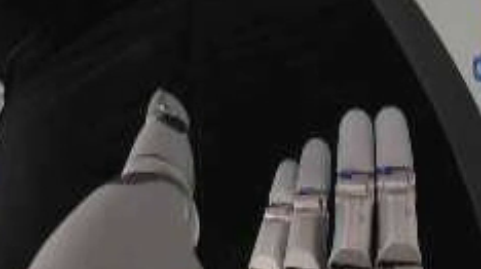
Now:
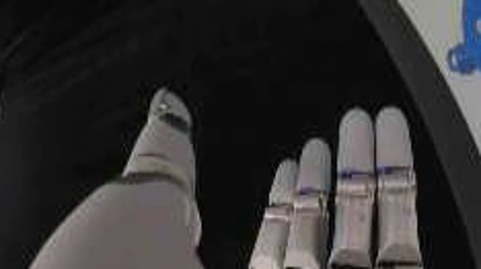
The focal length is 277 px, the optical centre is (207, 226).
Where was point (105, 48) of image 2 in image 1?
[113, 48]
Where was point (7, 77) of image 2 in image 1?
[14, 76]
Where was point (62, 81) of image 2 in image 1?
[69, 80]
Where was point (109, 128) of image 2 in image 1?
[116, 129]
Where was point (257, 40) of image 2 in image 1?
[267, 41]
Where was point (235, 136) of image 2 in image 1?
[244, 139]
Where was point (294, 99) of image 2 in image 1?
[305, 102]
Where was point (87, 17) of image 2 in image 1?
[94, 17]
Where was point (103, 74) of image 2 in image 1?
[111, 75]
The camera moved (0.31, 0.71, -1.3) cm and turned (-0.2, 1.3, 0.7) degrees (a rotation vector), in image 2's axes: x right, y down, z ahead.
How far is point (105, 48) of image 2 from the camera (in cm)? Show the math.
Same point in image 1: (113, 48)
Lens distortion: too large to triangulate
Depth ~ 106.6 cm
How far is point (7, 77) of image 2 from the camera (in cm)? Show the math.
Same point in image 1: (14, 76)
Lens distortion: too large to triangulate
Depth ~ 134.1 cm
